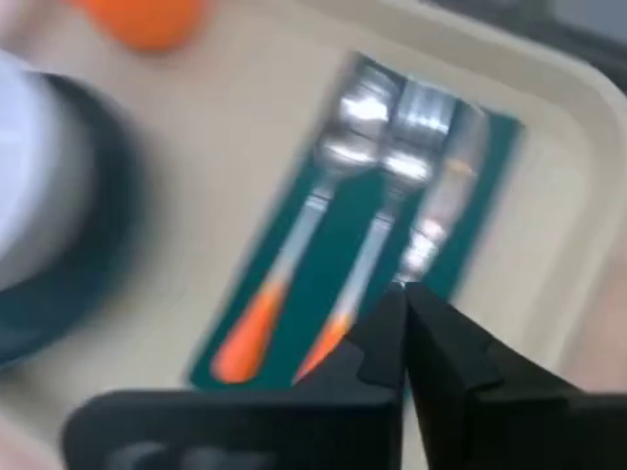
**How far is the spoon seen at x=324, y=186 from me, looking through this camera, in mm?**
The camera sees the spoon seen at x=324, y=186 at a depth of 248mm.

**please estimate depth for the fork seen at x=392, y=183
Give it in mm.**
The camera's distance to the fork seen at x=392, y=183 comes out to 237mm.

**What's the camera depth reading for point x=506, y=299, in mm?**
The scene depth at point x=506, y=299 is 205mm.

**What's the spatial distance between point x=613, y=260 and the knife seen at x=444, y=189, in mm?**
The 3D distance between point x=613, y=260 and the knife seen at x=444, y=189 comes to 90mm.

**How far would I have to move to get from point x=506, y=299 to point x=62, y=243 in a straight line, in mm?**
The direct distance between point x=506, y=299 and point x=62, y=243 works out to 242mm.

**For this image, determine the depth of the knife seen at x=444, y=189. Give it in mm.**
The knife seen at x=444, y=189 is at a depth of 229mm.

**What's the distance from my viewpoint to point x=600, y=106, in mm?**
The camera sees point x=600, y=106 at a depth of 211mm.

